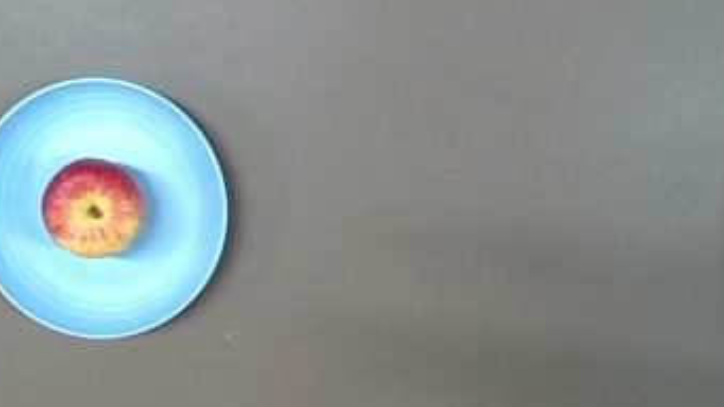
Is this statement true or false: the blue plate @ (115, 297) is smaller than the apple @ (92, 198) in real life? false
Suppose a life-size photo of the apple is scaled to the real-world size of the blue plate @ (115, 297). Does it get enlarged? yes
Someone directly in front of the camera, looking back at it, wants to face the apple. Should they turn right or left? right
